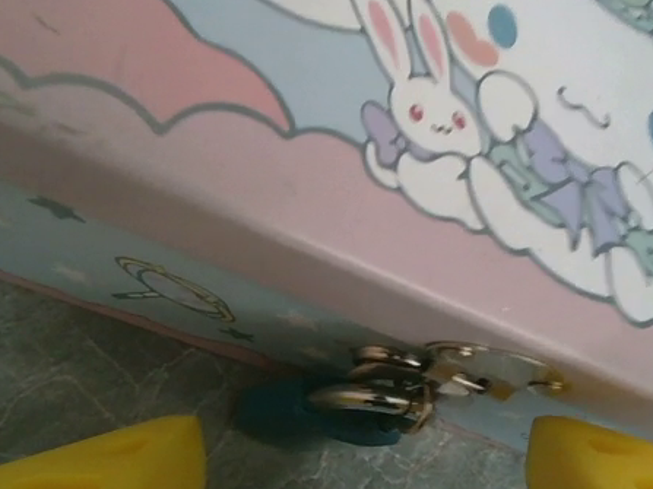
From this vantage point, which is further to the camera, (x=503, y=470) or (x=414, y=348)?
(x=503, y=470)

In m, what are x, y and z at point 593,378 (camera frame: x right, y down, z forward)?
(0.035, 0.018, 0.074)

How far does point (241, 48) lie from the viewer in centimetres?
6.2

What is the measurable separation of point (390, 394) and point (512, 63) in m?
0.055

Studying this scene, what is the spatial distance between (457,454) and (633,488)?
0.081m

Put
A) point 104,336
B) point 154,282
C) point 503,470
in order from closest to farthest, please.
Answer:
point 154,282, point 104,336, point 503,470

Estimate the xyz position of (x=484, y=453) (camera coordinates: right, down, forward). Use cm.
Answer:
(4.1, 5.4, 14.8)

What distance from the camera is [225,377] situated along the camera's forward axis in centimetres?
12.5

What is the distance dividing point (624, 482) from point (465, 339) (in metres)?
0.025

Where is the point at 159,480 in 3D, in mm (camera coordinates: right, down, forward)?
(-22, 31, 78)

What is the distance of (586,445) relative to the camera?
78 mm

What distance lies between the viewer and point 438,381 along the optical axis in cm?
9.2

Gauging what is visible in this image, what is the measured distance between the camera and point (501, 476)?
0.148 meters

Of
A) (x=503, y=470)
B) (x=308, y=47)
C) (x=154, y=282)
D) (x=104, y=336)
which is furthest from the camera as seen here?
(x=503, y=470)

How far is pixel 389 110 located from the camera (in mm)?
69

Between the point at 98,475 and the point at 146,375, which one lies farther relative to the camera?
the point at 146,375

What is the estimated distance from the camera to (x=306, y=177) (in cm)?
6.2

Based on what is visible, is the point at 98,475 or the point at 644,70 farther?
the point at 644,70

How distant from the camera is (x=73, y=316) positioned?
4.59 inches

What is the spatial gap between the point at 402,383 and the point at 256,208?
0.049m

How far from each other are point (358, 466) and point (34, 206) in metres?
0.092

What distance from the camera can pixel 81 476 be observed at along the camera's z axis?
0.074 metres

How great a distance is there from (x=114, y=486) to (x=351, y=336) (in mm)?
37
